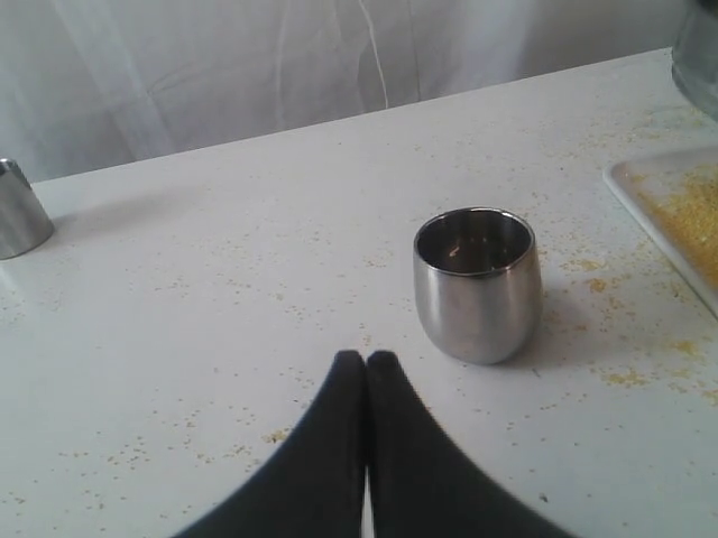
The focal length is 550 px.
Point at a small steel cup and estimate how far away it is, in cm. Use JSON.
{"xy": [477, 286], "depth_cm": 28.3}
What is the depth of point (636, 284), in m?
0.359
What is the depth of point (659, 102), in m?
0.582
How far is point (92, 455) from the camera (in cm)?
31.8
